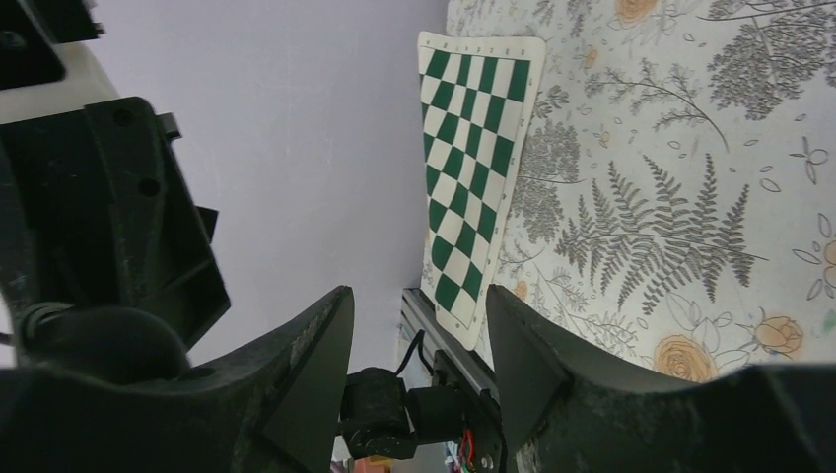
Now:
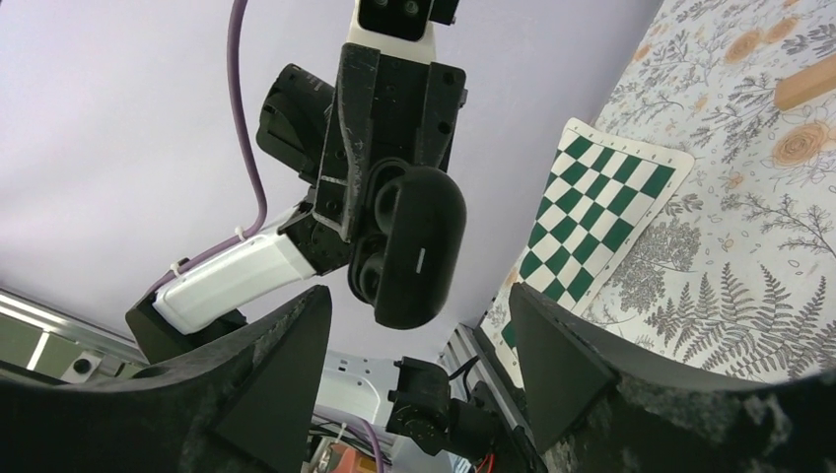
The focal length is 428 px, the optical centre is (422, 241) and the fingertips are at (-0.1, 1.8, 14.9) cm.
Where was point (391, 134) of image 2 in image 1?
[94, 218]
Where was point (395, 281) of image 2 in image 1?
out of view
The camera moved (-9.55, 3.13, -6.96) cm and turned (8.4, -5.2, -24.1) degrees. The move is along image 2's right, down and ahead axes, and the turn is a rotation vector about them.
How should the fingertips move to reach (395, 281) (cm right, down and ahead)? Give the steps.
Match in image 1: out of view, so can't triangulate
Depth by eye ≈ 16.2 cm
Right of the camera = (x - centre x) × depth / focal length = (395 - 422) × 16.2 / 428 = -1.0 cm
Down from the camera = (y - centre y) × depth / focal length = (281 - 241) × 16.2 / 428 = 1.5 cm
Offset = (right, down, depth) - fingertips = (-1.0, 1.5, 16.2) - (-0.1, 1.8, 14.9) = (-0.9, -0.3, 1.3) cm
Between the fingers? maybe
